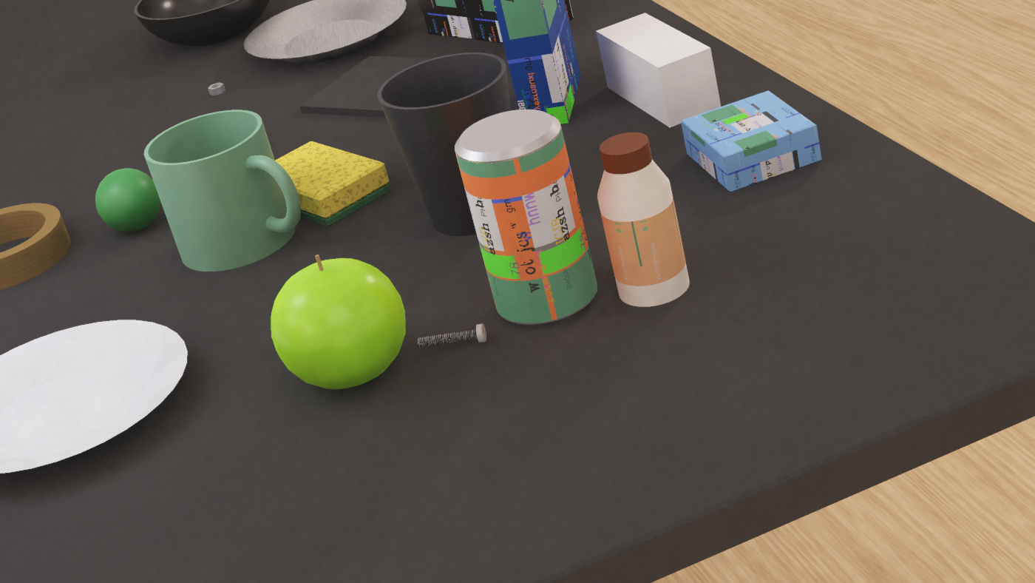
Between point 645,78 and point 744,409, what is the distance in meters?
0.418

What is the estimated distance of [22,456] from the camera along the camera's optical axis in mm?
1061

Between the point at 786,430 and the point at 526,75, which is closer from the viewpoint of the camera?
the point at 786,430

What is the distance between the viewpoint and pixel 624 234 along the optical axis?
3.409 feet

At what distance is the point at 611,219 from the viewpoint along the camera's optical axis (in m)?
1.039

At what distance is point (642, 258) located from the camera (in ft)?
3.426

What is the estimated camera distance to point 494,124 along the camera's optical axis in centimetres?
104.8

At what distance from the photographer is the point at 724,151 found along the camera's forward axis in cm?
116.3

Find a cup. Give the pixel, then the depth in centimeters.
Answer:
[443, 126], 114.8 centimeters

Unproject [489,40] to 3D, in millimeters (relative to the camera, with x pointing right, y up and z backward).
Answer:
(-25, 223, -1524)

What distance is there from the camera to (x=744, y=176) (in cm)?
116.8

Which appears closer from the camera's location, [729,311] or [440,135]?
[729,311]

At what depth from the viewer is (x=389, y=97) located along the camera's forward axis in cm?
119.7

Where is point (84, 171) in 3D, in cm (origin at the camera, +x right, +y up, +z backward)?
(-37.2, 10.3, -147.0)

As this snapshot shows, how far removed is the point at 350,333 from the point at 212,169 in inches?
9.78

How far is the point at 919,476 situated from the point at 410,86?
101.3 centimetres

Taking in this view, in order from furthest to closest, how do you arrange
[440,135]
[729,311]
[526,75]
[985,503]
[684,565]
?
[985,503], [526,75], [440,135], [729,311], [684,565]

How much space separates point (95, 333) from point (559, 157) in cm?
35.6

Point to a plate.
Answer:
[83, 388]
